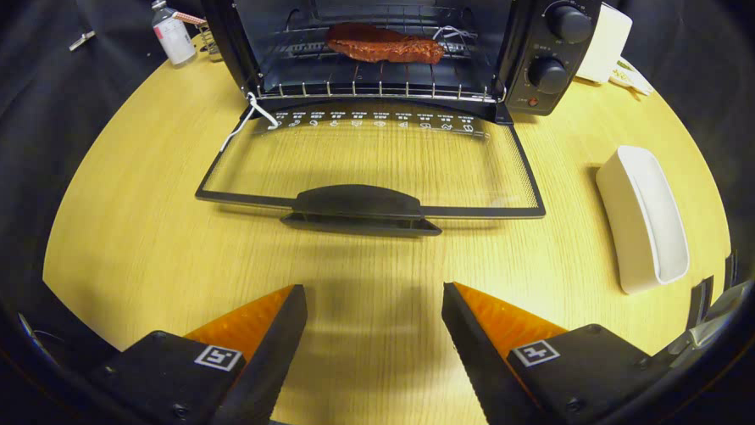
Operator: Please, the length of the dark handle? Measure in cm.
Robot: 9.0 centimeters
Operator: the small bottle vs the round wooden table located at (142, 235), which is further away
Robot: The small bottle
